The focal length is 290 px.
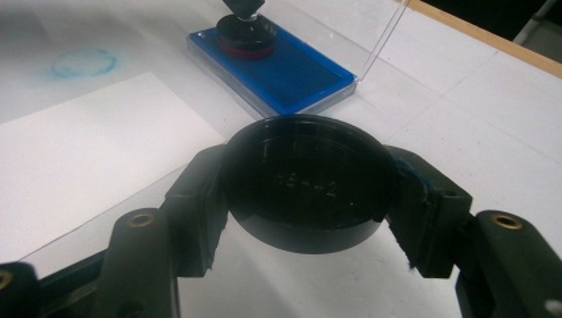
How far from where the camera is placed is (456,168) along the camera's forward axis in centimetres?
21.2

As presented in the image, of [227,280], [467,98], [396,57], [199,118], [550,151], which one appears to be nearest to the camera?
[227,280]

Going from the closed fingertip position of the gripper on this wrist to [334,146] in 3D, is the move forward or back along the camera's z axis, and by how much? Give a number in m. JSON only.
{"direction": "back", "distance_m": 0.020}

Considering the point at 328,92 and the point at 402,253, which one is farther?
the point at 328,92

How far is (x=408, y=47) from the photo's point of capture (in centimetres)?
32.5

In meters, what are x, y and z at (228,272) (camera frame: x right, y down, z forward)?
(-0.027, 0.058, 0.147)

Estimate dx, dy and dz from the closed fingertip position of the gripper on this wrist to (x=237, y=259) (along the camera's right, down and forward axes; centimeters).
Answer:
(-3.1, 4.7, 4.0)

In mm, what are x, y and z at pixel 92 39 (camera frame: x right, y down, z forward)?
(-176, -112, 268)

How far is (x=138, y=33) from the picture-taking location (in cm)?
28.1

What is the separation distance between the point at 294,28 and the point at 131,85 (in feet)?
0.609

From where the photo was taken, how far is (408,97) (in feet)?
0.864

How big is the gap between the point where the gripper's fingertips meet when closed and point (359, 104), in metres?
0.158

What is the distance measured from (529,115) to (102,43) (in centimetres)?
40.2

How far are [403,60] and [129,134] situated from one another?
273 millimetres

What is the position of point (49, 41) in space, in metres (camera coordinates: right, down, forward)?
(-0.208, -0.105, 0.258)

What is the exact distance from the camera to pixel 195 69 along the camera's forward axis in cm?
25.4

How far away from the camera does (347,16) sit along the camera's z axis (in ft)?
1.175

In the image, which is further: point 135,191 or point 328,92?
point 328,92

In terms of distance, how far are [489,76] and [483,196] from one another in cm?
17.6

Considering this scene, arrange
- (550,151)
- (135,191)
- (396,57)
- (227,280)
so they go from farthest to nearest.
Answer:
(396,57) > (550,151) > (135,191) > (227,280)

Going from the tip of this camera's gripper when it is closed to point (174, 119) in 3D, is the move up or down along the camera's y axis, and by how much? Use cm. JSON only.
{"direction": "up", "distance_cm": 3.5}

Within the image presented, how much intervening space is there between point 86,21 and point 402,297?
1.174 feet

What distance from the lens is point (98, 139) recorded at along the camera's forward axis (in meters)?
0.193

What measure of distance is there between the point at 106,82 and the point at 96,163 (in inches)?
3.32

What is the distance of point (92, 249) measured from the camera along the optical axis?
14.7cm

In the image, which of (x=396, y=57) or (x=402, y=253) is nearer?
(x=402, y=253)

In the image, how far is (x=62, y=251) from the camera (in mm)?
145
